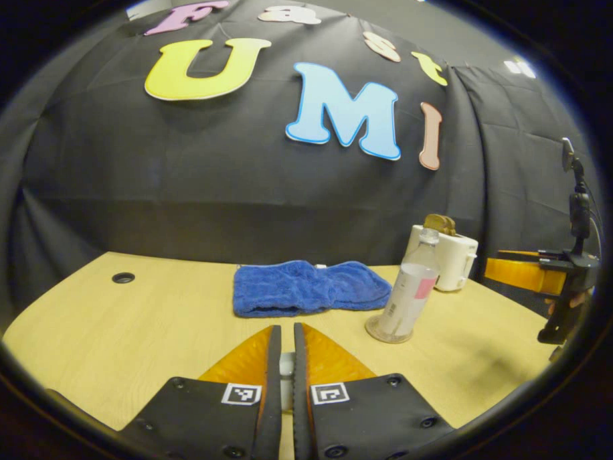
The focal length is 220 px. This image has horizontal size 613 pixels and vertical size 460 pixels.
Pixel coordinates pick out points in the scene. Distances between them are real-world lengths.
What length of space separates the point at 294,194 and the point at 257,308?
1.127ft

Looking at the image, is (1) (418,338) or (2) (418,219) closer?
(1) (418,338)

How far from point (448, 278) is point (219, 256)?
65.8 cm

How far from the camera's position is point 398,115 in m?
0.610

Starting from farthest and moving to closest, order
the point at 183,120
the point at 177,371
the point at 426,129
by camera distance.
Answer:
1. the point at 426,129
2. the point at 183,120
3. the point at 177,371

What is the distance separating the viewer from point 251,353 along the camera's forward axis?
92 millimetres

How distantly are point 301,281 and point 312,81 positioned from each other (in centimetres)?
63.6

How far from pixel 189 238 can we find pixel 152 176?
0.213 m

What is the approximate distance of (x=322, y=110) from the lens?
20.82 inches

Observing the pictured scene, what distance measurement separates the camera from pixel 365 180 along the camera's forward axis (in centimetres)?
62.4

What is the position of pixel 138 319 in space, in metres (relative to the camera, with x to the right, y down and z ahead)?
(-0.281, 0.175, 0.249)

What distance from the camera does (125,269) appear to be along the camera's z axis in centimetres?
40.3

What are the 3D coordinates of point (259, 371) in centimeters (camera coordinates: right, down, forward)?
(-1.9, 7.3, 7.6)

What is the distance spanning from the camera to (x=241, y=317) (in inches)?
13.51

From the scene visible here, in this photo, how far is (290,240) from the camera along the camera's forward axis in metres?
0.598

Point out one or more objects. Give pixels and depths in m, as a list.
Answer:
- lid (286, 372): 0.080 m
- bottle (409, 293): 0.288 m
- wooden table (124, 333): 0.203 m

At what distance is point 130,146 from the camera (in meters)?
0.372

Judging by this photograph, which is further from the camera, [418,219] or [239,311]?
[418,219]
